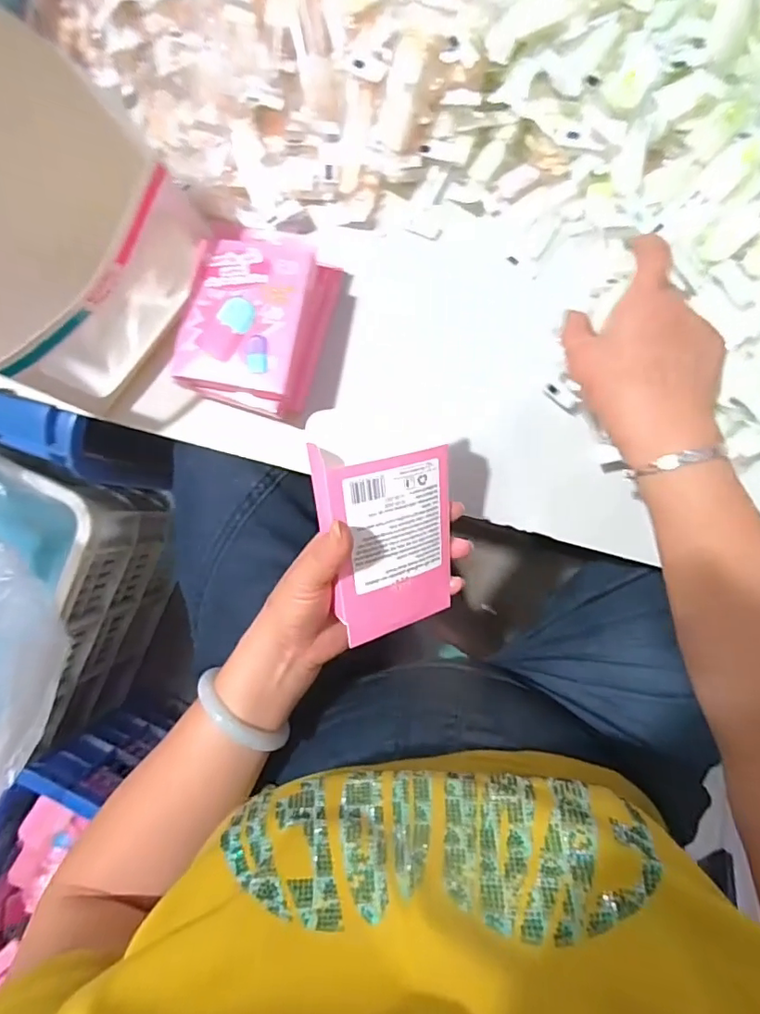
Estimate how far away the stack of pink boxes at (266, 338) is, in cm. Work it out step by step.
Edge pixels: (283, 234), (230, 405)
True size: about 13.4 cm
Apparent size = sqrt((283 - 230)^2 + (405 - 234)^2) = 179 px
Focal length: about 530 px
Depth = focal length * true size / apparent size = 530 * 13.4 / 179 = 39.7 cm
